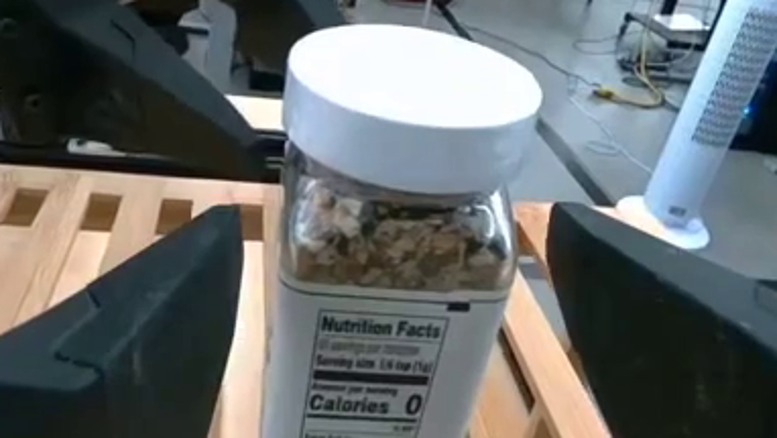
Work out how far the jar at (411, 104) is from the camera's viewpoint. Report lengths in cm. Roughly is fine.
10 cm
In this wrist-cam shot, should you move up or down to point straight at the jar at (411, 104)?
Up
